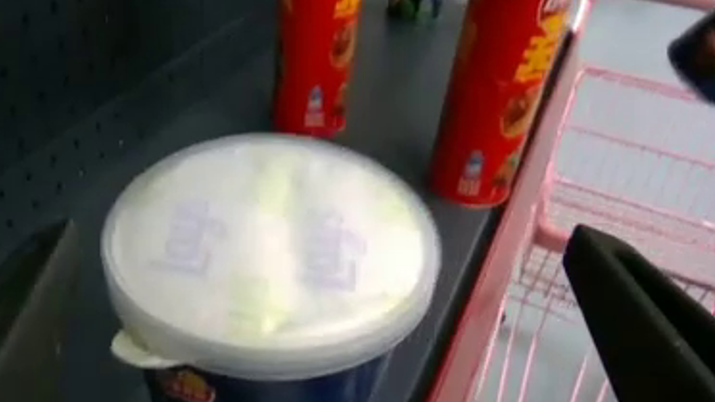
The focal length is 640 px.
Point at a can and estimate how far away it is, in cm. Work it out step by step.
Pixel: (475, 118)
Edges: (460, 35), (547, 65)
Size in pixels = sqrt((547 - 460)^2 + (65 - 35)^2) = 92 px
Actual size: about 6.2 cm
Distance = focal length * actual size / size in pixels = 640 * 6.2 / 92 = 43.1 cm
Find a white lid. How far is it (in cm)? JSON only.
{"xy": [270, 235], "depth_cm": 12.5}
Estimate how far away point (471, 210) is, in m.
0.488
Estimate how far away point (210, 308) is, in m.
0.116
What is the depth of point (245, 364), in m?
0.116
